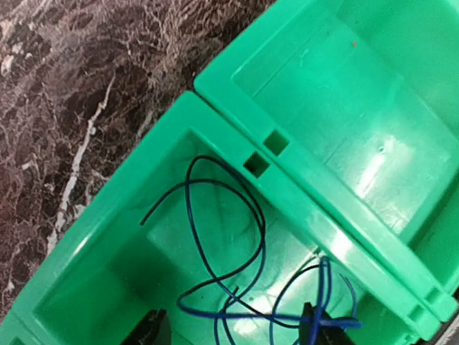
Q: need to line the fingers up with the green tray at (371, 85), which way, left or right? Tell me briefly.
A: Right.
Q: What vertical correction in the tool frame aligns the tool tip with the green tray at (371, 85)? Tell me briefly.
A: Just 2.2 in up.
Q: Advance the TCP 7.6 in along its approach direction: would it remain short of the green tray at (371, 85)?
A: no
